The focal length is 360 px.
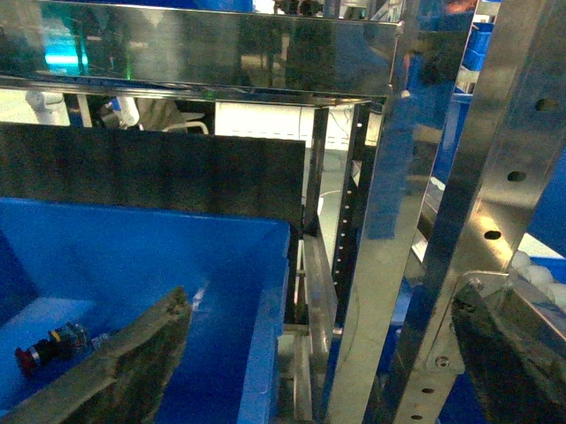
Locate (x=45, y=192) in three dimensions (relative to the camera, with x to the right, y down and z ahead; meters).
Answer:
(-0.361, -0.041, 0.532)

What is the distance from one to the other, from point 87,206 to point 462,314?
53.9 cm

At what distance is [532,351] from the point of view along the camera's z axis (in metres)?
0.072

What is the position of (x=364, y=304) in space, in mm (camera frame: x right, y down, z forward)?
(59, 65, 270)

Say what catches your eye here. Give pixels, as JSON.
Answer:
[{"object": "metal shelf post", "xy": [389, 212]}]

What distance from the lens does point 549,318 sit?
24.9 centimetres

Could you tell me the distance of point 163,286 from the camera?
0.551 meters

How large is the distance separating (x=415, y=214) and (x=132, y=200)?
1.405 ft

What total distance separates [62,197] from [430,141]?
1.743 ft

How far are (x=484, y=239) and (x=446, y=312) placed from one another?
7.8cm

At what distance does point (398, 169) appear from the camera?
0.217 metres

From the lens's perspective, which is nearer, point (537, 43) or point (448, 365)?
point (537, 43)

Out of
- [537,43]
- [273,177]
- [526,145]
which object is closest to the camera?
[537,43]

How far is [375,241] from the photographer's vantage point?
243 mm

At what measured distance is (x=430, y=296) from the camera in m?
0.317

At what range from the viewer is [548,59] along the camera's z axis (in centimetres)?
20.7

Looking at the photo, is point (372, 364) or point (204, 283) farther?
point (204, 283)

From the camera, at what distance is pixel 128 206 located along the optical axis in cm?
52.7
